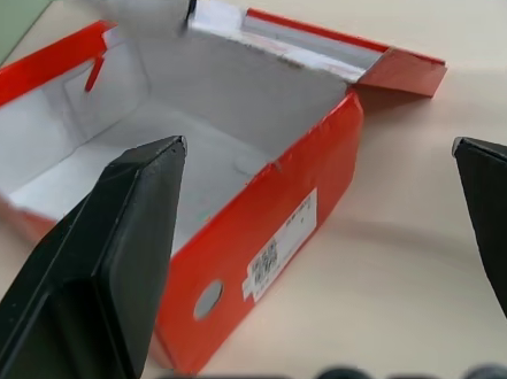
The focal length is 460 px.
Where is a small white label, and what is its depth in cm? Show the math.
Pixel: (281, 246)
Edge pixels: (242, 296), (317, 201)
Apparent span = sqrt((317 - 242)^2 + (296 - 201)^2) = 121 px
Physical span: about 6.5 cm
Depth = focal length * physical span / apparent span = 460 * 6.5 / 121 = 24.7 cm
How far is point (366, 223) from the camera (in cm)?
26.4
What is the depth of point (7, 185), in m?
0.29
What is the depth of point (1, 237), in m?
0.28
